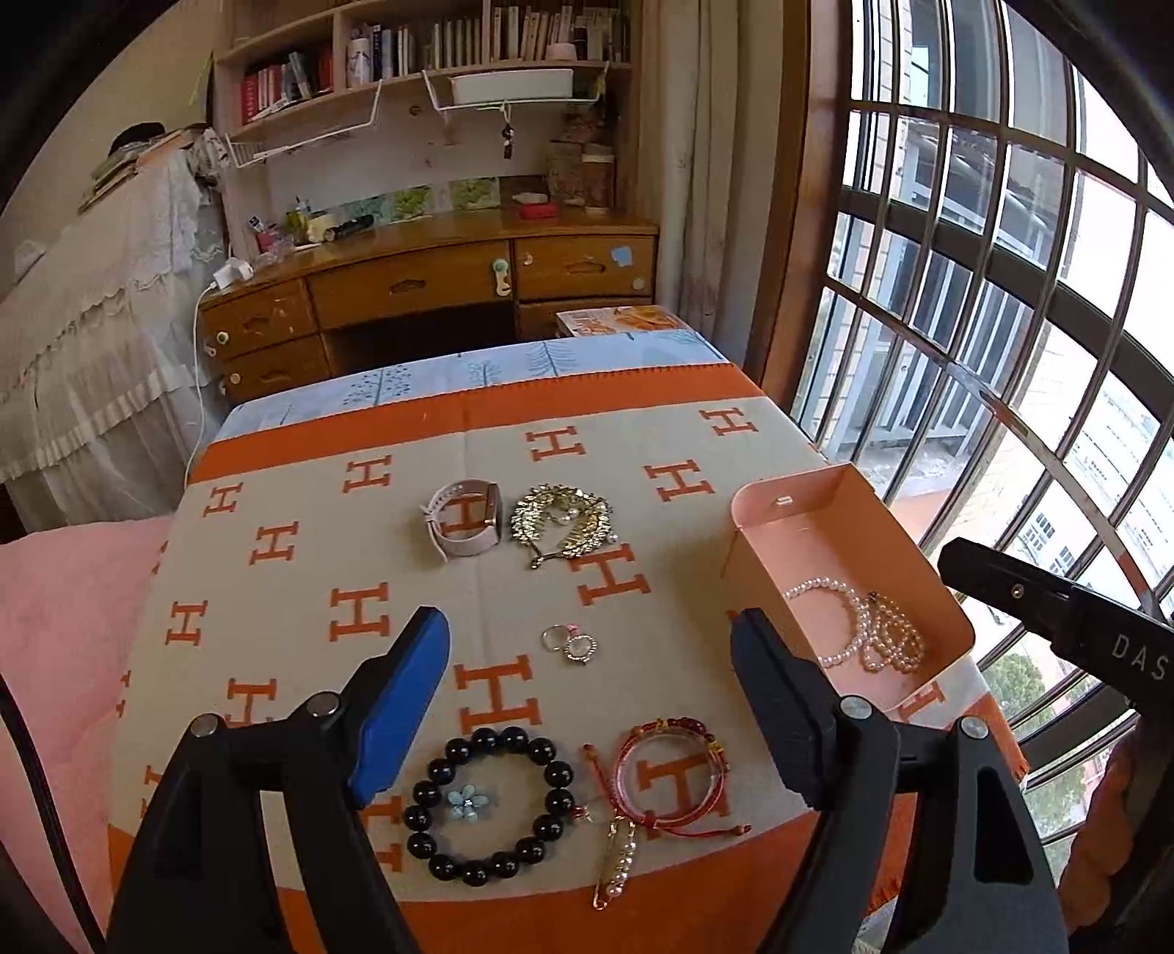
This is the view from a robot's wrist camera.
Pulled directly away from the camera, would the pink watch lead the way ahead of the gold pin?
=> Yes.
Measuring distance in pixels from the image's bottom edge, which of the gold pin or the pink watch is farther?
=> The pink watch.
To slide the pink tray near (x=764, y=514) toward the centre of the photo, which side of it should I push, left or right?
=> Right.
